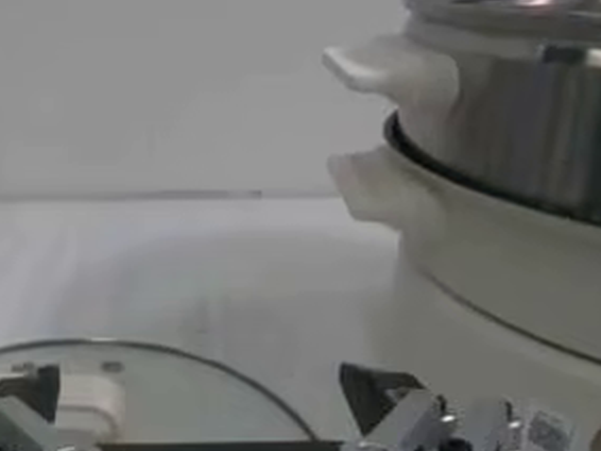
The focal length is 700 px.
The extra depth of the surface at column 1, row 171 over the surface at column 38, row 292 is 16.9 cm.
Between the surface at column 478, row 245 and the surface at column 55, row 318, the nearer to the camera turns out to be the surface at column 478, row 245.
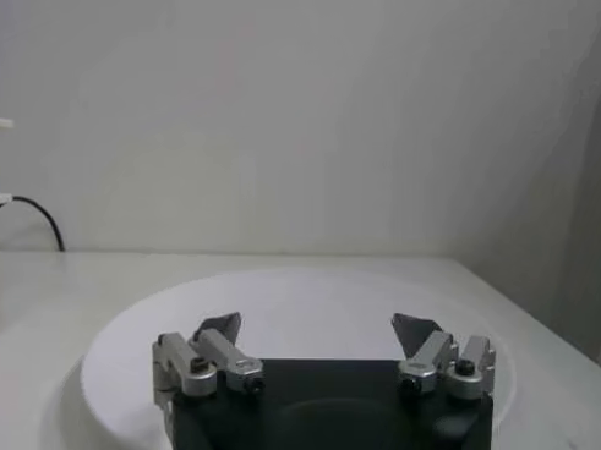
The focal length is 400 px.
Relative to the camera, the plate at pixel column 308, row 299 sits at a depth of 44.4 cm.
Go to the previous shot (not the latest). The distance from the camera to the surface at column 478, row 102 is 29.6 cm.
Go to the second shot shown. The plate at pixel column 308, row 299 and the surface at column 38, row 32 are 55.8 cm apart.
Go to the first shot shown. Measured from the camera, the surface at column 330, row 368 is 44.1 cm away.
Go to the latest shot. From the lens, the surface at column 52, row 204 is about 64.1 cm away.
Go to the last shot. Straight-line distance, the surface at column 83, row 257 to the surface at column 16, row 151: 19.6 cm.
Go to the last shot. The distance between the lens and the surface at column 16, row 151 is 62.2 cm.
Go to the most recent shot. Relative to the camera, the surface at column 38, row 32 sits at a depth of 58.6 cm.
